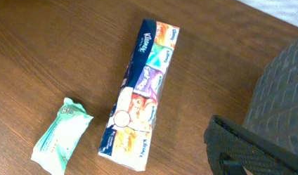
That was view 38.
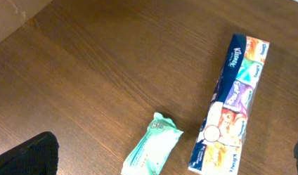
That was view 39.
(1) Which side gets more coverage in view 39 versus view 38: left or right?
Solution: Left
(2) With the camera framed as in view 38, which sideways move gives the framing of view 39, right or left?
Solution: Left
